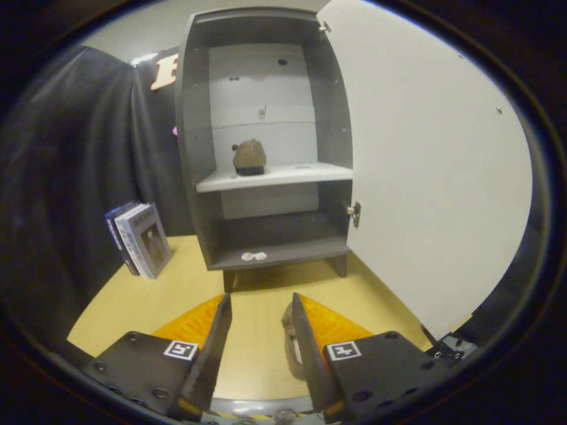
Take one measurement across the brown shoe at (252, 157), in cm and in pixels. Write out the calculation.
Physical size: about 7.1 cm
Endpoints: (233, 164), (265, 154)
Apparent size = sqrt((265 - 233)^2 + (164 - 154)^2) = 34 px
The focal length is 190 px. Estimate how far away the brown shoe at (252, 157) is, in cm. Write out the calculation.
Distance from the camera = focal length * physical size / apparent size = 190 * 7.1 / 34 = 39.7 cm
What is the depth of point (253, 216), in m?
0.684
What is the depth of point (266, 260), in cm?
41.1
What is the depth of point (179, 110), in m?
0.281
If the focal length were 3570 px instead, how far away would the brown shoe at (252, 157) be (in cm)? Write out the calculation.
Distance from the camera = focal length * physical size / apparent size = 3570 * 7.1 / 34 = 745.5 cm
